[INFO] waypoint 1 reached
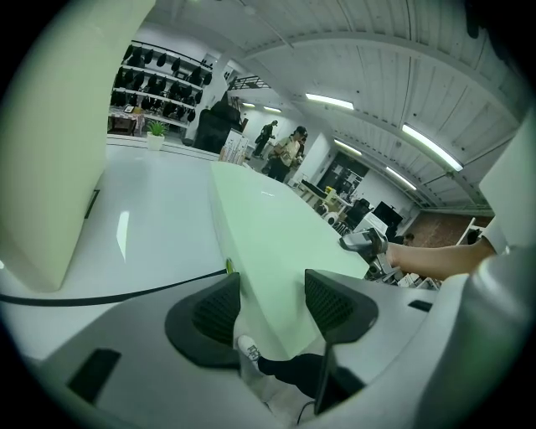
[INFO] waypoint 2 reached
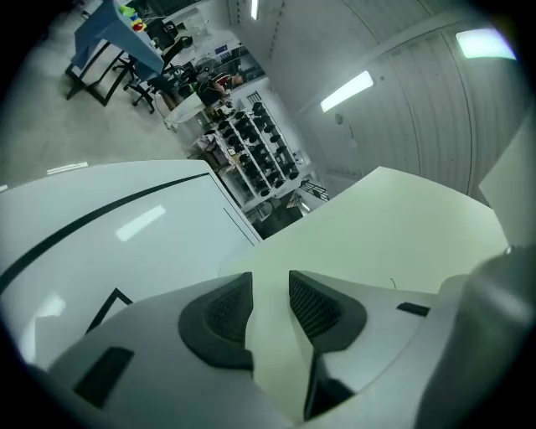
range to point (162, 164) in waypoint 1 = 262 mm
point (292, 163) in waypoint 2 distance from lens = 2913 mm
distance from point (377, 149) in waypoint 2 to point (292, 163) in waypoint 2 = 1834 mm
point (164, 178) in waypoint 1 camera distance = 230 mm
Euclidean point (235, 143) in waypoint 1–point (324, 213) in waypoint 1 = 2888 mm
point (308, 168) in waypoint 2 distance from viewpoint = 3603 mm
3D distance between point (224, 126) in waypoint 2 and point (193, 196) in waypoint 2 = 2936 mm
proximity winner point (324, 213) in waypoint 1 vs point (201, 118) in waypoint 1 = point (201, 118) in waypoint 1
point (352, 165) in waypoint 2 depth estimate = 2518 mm
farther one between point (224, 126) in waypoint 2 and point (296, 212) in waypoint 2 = point (224, 126) in waypoint 2
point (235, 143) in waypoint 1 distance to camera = 487 mm
